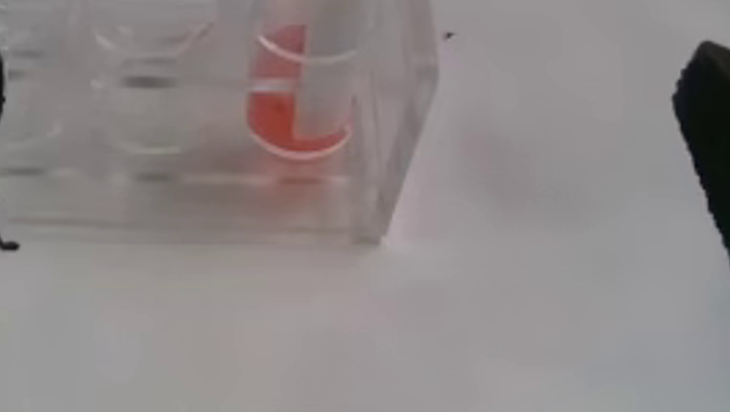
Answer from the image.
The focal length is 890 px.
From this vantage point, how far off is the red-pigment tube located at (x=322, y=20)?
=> Somewhere near 0.197 meters.
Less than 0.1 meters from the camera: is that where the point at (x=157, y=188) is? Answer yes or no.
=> no
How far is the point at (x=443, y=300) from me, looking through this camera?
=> Around 0.242 meters.
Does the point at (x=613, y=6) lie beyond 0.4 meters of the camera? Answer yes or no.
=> no
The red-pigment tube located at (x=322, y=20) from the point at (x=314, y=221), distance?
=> Roughly 0.067 meters in a straight line.
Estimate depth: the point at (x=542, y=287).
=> It's 0.248 meters away.
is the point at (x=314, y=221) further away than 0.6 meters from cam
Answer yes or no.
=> no
